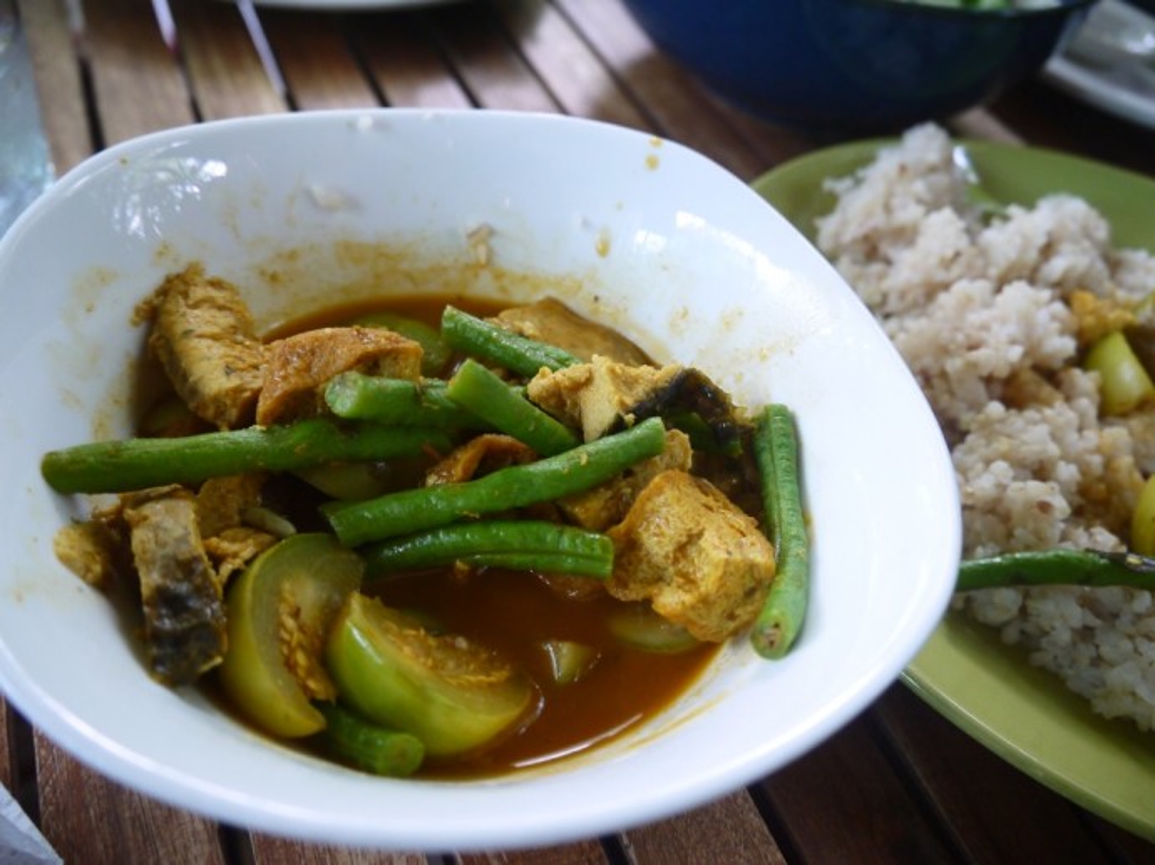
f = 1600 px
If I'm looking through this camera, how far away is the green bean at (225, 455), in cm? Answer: Approximately 27.6 centimeters.
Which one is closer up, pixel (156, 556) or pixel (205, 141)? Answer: Pixel (156, 556).
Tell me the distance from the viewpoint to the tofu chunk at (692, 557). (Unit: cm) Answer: Approximately 27.7 centimeters.
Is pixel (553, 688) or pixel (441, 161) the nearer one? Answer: Pixel (553, 688).
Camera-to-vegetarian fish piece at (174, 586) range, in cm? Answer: Approximately 25.5 centimeters.
